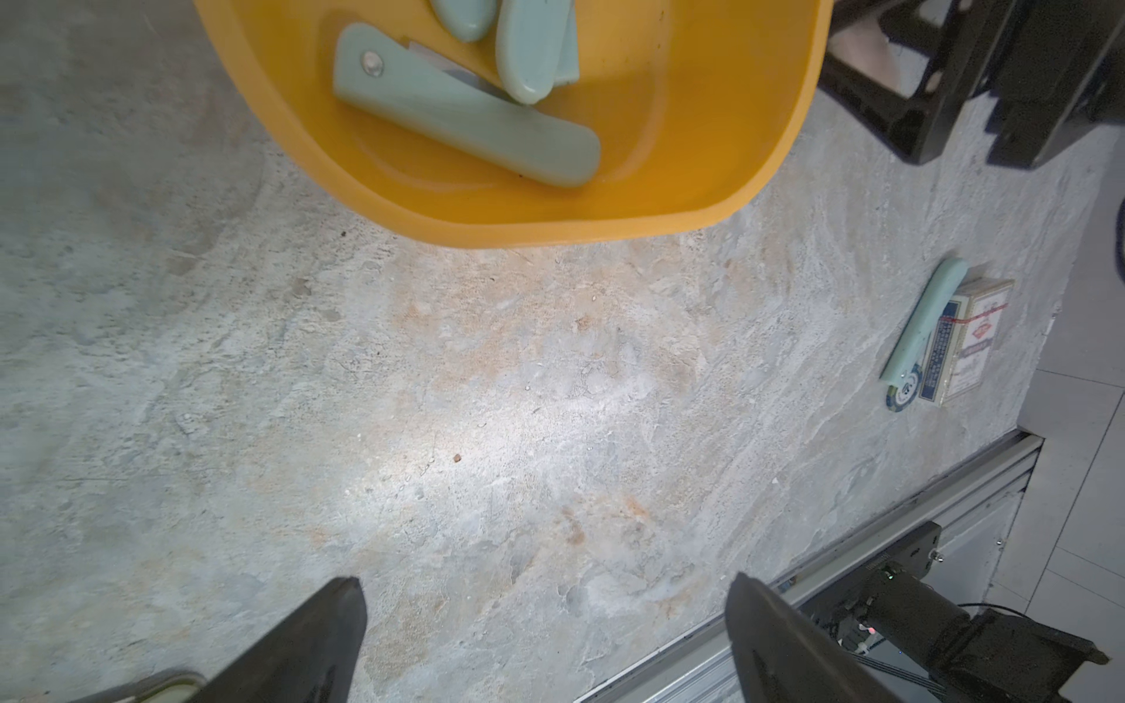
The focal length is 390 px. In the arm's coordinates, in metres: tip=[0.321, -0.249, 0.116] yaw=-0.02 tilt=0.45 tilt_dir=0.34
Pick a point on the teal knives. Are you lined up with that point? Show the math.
Teal knives: pixel (463, 116)
Where the gripper would land: (459, 418)
Error right in the picture: about 0.007 m
Error up in the picture: about 0.113 m
Picture right, in the arm's axes = (cos(yaw), sin(yaw)) = (cos(-0.02), sin(-0.02)) = (1.000, -0.020)
Picture up, in the arm's axes = (-sin(yaw), cos(yaw)) = (0.020, 1.000)
Move = error right * picture right + error up * picture up = 0.007 * (1.000, -0.020) + 0.113 * (0.020, 1.000) = (0.009, 0.113) m
New position = tip + move = (0.321, -0.249) + (0.009, 0.113) = (0.330, -0.136) m
Distance to move = sqrt(0.009^2 + 0.113^2) = 0.113 m
Lined up (within 0.02 m)? 0.113 >= 0.02, so no
